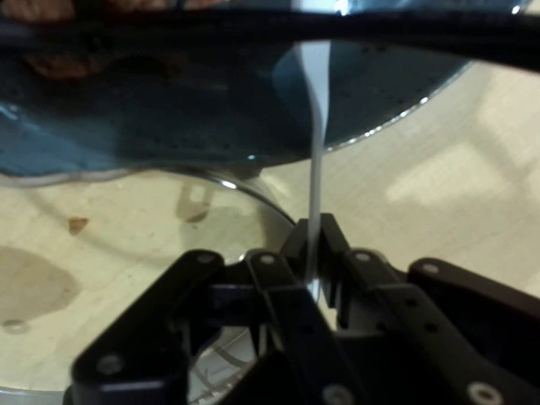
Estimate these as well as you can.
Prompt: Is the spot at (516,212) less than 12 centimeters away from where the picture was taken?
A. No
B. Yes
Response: A

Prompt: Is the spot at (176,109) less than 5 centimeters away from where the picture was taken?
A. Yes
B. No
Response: B

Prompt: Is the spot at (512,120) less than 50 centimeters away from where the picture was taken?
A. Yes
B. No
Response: A

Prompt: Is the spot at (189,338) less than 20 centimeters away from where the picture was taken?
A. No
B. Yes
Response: B

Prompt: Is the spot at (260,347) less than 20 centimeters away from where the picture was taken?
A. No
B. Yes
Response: B

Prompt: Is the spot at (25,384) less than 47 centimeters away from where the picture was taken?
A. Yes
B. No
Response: A

